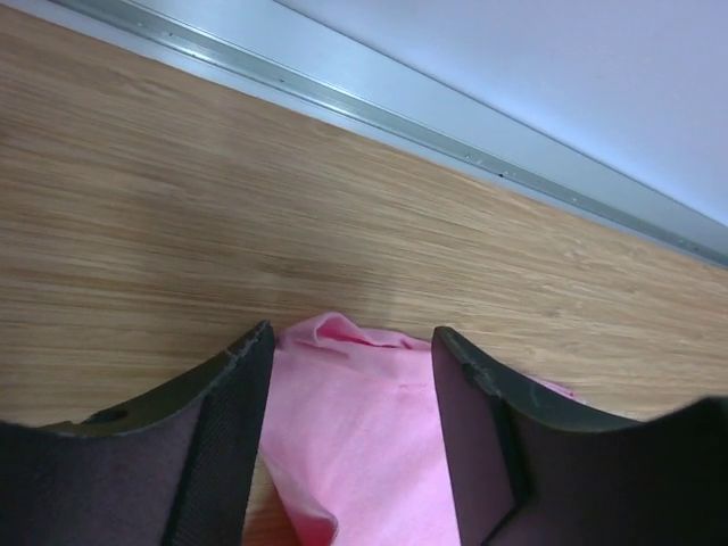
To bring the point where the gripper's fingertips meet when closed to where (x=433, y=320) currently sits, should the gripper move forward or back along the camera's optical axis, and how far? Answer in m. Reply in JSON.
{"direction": "forward", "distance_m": 0.042}

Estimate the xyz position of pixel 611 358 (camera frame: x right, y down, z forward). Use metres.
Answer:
(0.147, 0.050, 0.264)

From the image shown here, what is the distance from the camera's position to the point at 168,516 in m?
0.067

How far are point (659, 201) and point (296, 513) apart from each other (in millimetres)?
275

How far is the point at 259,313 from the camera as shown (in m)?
0.153

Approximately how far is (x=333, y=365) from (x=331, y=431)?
0.083 feet

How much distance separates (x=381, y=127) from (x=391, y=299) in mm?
68

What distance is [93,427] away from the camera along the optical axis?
63mm

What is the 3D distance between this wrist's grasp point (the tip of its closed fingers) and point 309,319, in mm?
20

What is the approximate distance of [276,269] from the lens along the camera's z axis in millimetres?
154

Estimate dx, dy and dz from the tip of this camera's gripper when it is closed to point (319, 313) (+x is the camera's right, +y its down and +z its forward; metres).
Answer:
(-0.013, -0.004, 0.014)

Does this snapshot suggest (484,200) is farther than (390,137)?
Yes

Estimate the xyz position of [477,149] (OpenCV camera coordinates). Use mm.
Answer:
(50, -56, 199)

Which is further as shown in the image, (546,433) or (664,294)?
(664,294)

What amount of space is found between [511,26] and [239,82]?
0.318ft

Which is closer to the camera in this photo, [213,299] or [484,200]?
[213,299]

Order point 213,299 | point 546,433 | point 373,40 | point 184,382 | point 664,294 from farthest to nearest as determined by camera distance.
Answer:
1. point 664,294
2. point 373,40
3. point 213,299
4. point 184,382
5. point 546,433

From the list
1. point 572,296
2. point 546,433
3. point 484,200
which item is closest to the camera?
point 546,433

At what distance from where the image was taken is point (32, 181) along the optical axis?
0.388ft

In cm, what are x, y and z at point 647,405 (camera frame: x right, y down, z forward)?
(18.6, 8.6, 29.1)

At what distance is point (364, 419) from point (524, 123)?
6.20 inches

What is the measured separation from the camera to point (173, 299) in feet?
0.455

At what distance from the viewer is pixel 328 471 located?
0.552 feet

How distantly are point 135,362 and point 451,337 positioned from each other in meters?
0.095

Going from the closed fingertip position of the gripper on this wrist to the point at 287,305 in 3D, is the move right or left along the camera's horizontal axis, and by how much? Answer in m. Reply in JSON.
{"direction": "left", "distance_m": 0.024}

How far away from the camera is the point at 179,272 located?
0.138 metres

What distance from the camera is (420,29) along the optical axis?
0.523 feet
